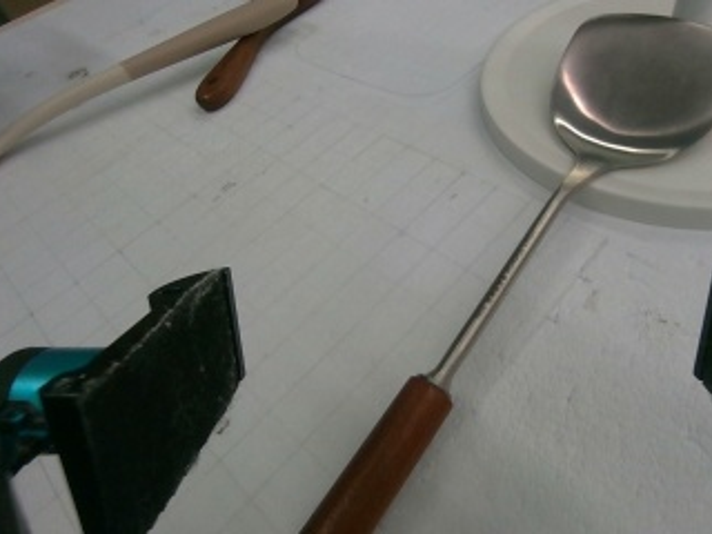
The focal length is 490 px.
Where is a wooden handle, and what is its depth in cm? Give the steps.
Location: (368, 483)
Edges: (359, 451), (403, 482)
Span in the image = √((403 − 359)² + (482 − 451)²) = 54 px
True span ≈ 1.6 cm
Distance from the camera = focal length × true span / span in the image = 490 × 1.6 / 54 = 14.5 cm
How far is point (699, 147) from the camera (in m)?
0.214
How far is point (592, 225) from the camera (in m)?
0.213
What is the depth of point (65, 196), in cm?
28.9
